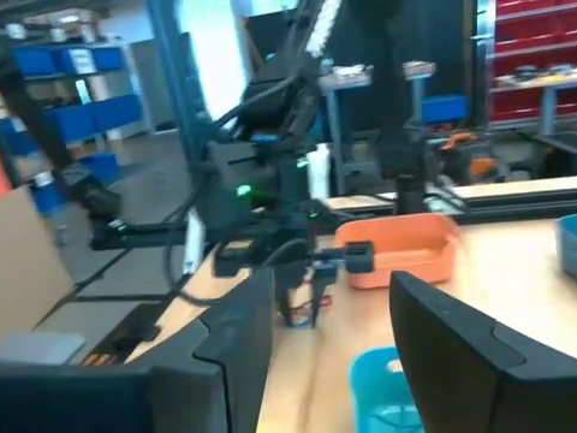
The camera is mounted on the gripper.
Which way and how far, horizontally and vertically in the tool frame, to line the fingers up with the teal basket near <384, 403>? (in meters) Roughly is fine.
It's 0.06 m to the right and 0.21 m down.
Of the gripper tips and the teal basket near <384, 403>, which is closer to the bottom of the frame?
The teal basket near <384, 403> is nearer the bottom of the frame than the gripper tips.
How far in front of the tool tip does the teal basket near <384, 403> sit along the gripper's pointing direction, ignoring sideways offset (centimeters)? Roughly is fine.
About 16 cm.
